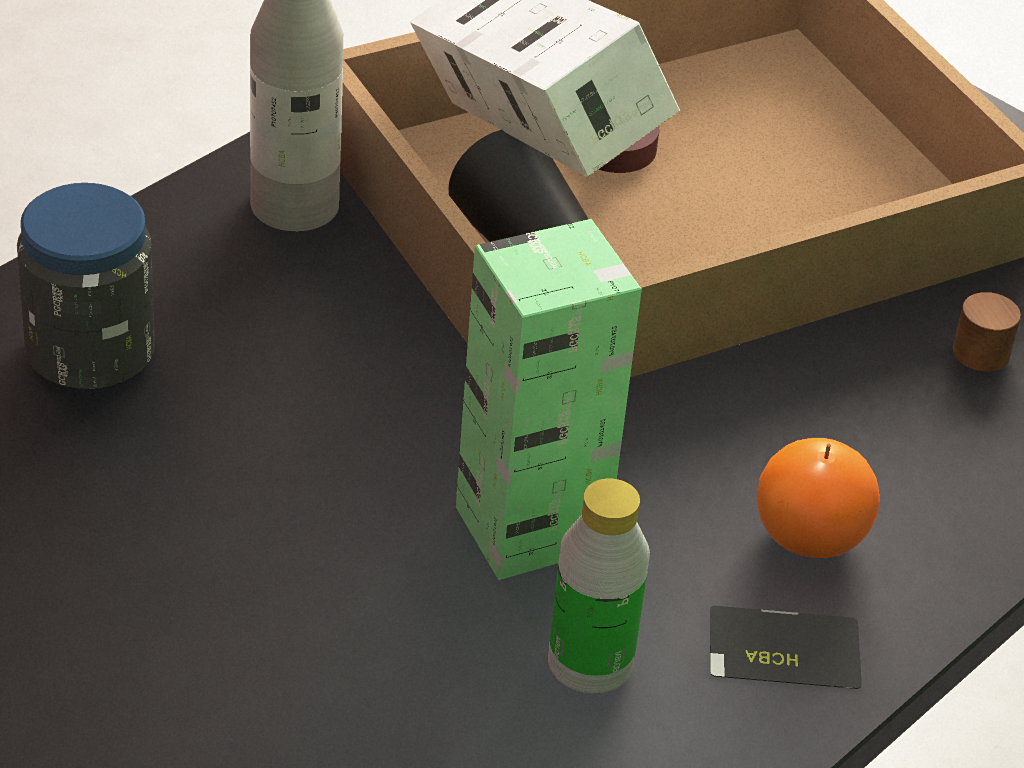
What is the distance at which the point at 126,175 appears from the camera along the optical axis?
9.235ft

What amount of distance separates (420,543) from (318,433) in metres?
0.111

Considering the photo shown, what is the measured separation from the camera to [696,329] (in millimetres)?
1636

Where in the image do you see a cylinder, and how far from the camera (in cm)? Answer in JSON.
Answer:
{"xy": [986, 331], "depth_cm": 164.0}

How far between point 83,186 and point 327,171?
192 millimetres

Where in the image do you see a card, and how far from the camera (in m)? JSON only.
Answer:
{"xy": [784, 647], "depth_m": 1.471}

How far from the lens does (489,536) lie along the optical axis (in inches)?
58.75

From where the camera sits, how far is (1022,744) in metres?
2.297

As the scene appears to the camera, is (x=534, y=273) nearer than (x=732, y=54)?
Yes

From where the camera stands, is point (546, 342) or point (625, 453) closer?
point (546, 342)

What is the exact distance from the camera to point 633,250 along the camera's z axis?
172.5 centimetres

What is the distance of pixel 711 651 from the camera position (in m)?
1.465

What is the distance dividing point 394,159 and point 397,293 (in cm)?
8.7

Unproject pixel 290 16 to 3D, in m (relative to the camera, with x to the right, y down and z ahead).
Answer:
(-0.139, -0.231, 1.617)

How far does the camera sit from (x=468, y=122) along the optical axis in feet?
5.968

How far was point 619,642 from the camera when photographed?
1.413m

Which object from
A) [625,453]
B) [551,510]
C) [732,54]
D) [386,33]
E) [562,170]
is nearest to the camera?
[551,510]

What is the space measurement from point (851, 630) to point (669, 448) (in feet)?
0.579

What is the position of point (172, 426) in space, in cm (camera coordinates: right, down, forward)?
(-20.8, 2.6, 157.4)
